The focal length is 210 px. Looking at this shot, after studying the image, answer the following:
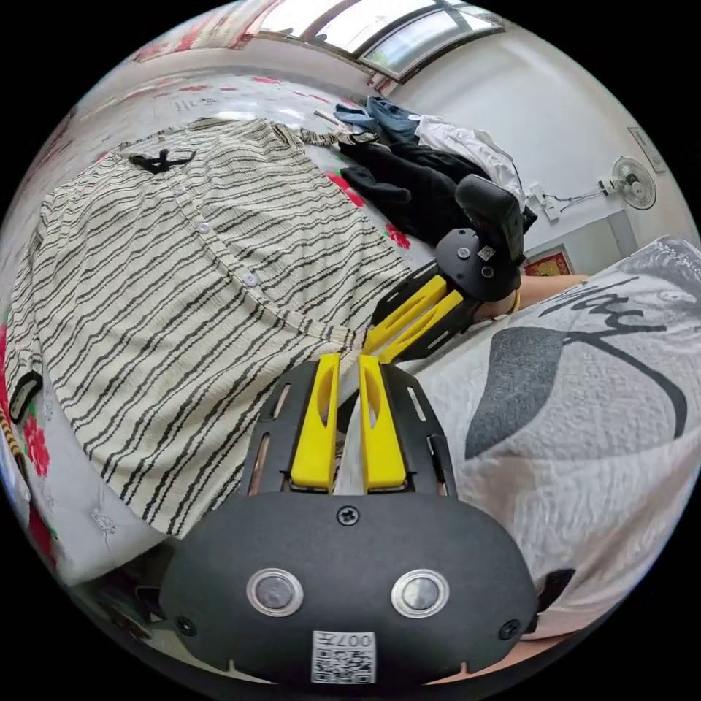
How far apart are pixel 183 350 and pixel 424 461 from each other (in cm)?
23.9

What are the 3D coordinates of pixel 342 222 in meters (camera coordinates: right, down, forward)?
(-0.018, -0.264, 0.354)

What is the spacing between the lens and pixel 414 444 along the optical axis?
0.236 ft

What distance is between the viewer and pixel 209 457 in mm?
166

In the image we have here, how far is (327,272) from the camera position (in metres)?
0.299

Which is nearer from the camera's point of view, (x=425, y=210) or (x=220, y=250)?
(x=220, y=250)

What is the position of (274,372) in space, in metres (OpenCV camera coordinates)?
(-0.084, 0.017, 0.213)

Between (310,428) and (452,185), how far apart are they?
2.287 ft

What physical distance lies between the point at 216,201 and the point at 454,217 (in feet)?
1.897

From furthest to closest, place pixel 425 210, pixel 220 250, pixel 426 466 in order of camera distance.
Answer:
pixel 425 210 > pixel 220 250 > pixel 426 466

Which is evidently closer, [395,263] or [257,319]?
[257,319]

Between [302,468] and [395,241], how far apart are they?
0.507 metres

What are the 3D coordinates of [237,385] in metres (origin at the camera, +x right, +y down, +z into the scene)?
(-0.117, 0.030, 0.191)

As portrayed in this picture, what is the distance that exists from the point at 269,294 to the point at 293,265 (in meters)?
0.060

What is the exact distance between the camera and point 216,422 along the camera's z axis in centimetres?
17.8

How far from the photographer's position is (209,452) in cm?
16.8

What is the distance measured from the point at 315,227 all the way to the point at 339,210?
0.104 metres

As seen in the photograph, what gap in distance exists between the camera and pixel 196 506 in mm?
143

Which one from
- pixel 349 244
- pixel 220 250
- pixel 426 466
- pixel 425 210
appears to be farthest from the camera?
pixel 425 210

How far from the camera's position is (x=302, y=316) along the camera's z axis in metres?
0.248

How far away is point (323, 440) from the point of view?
7.3 cm

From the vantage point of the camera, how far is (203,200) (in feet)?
0.659
